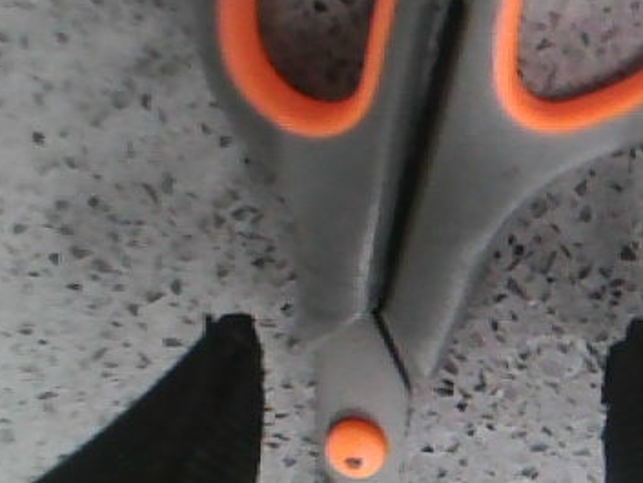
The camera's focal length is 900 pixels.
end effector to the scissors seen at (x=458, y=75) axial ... 1 inch.
